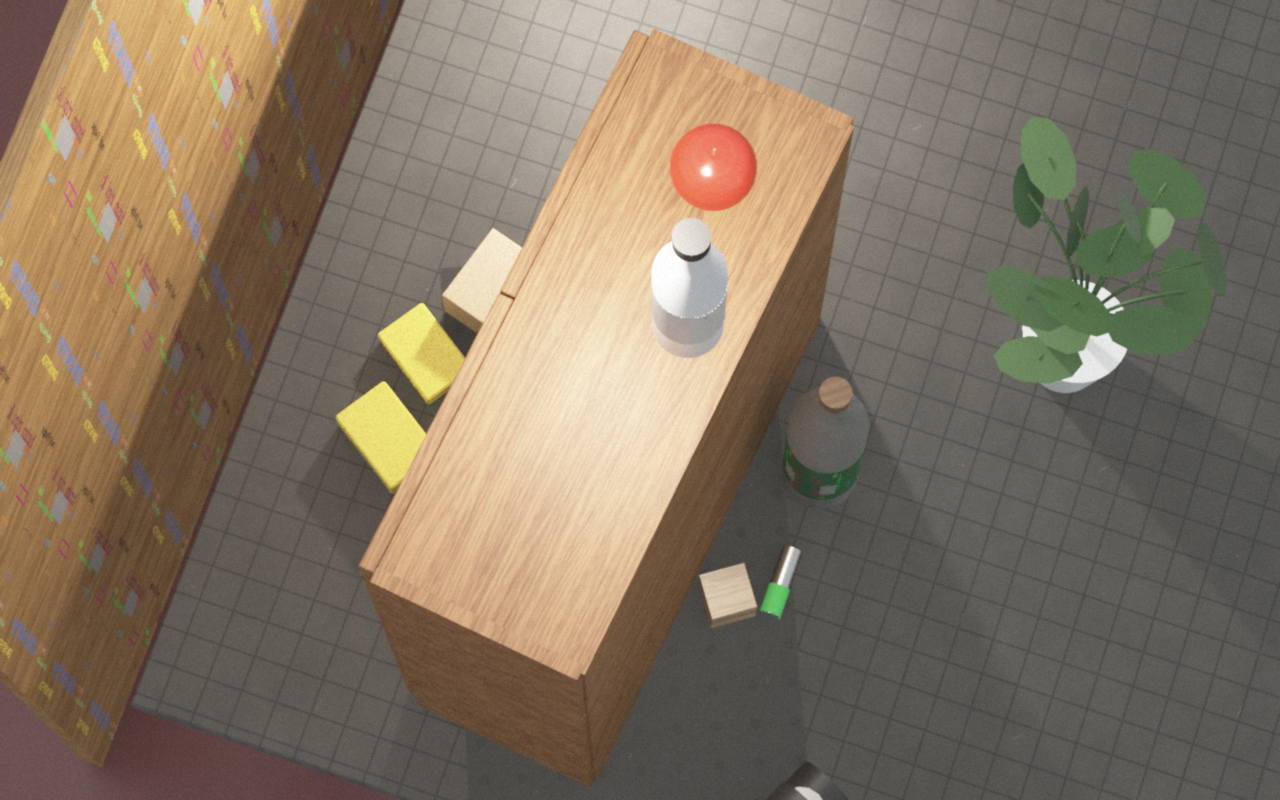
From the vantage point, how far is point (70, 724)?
3.597 meters

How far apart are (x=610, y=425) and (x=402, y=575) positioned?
21.0 centimetres

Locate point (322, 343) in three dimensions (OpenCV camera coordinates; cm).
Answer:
(-32.1, -5.7, 331.4)

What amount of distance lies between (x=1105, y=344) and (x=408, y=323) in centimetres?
69.3

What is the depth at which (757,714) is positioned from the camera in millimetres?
3212

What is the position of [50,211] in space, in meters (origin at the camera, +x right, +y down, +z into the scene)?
(-0.518, -0.166, 2.885)

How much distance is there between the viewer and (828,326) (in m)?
3.317

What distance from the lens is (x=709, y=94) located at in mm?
2770

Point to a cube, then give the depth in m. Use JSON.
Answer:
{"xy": [727, 595], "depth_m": 3.197}

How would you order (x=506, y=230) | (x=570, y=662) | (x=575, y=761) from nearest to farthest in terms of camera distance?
1. (x=570, y=662)
2. (x=575, y=761)
3. (x=506, y=230)

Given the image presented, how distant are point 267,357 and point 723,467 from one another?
55.4 centimetres

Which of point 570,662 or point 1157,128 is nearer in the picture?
point 570,662

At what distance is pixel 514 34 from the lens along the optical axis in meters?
3.401

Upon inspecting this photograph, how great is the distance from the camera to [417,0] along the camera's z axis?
3.411 meters

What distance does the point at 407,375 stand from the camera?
3283 millimetres

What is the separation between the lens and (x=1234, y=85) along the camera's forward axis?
3.384m

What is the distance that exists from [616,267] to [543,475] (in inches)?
7.40
